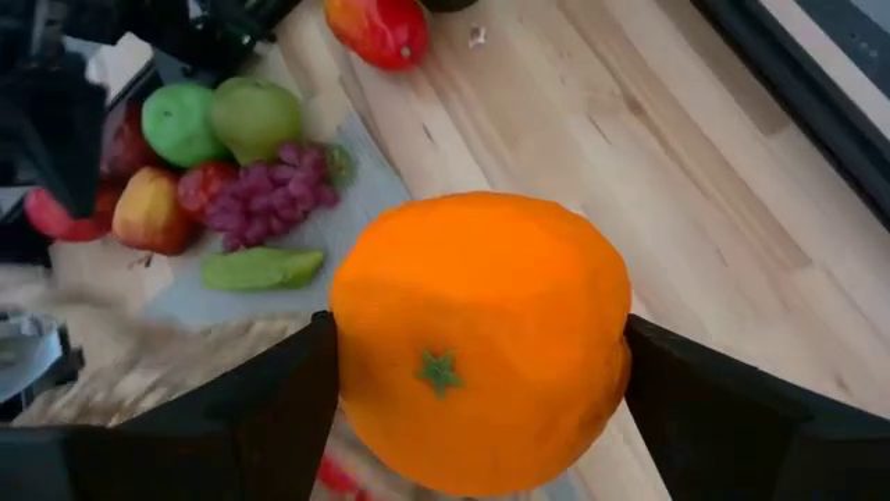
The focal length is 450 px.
Suppose a bug flipped the camera feed horizontally. Would the green apple then show up to the right or left of the orange at 476,338?
right
Is a small leftward camera yaw a good way to centre the pear?
yes
If a cover slid in from the right edge of the image, would the orange at 476,338 be hidden before or after the pear?
before
Compared with the orange at 476,338, does the green apple have more room between it and the photo's bottom edge?
yes
Does the green apple lie within pixel columns width / 2 to width?
no
